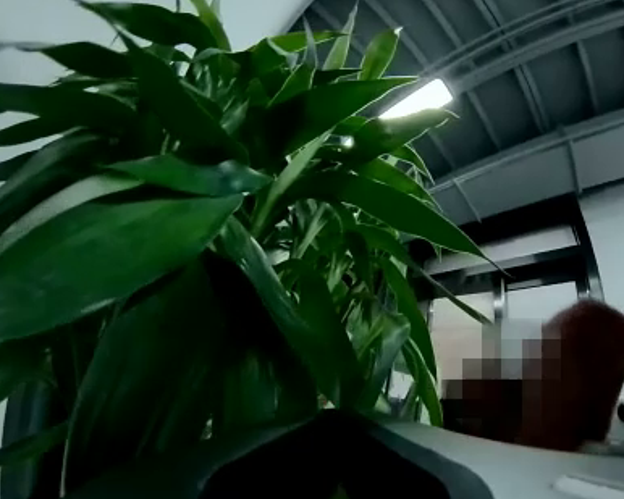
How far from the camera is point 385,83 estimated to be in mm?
193

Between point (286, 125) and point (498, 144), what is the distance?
7.872 feet

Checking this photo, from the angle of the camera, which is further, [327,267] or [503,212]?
[503,212]

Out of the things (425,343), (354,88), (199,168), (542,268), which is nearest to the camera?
(199,168)

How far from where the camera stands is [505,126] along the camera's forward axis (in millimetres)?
1632

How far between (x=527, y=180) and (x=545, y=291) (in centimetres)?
107.2

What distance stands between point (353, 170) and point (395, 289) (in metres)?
0.19

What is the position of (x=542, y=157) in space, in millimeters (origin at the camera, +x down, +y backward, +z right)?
(-771, -1349, 1665)

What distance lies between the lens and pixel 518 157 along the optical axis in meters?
1.45

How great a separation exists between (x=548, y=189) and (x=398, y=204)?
2327 mm

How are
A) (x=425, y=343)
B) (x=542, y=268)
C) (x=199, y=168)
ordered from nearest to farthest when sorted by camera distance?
(x=199, y=168) → (x=425, y=343) → (x=542, y=268)

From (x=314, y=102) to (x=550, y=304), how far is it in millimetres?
2630

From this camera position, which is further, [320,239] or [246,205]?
[320,239]

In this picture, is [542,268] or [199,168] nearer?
[199,168]

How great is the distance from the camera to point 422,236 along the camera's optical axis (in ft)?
0.64

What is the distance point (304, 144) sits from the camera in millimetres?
244

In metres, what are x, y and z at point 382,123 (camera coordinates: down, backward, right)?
(-0.131, -0.236, 0.069)

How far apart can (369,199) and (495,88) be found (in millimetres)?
2172

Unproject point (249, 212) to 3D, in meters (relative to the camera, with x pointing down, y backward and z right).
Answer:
(-0.037, -0.238, -0.060)

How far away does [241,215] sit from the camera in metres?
0.23

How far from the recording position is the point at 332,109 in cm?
22.1

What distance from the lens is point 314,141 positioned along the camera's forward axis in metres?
0.25

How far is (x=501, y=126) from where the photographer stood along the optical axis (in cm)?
164.3
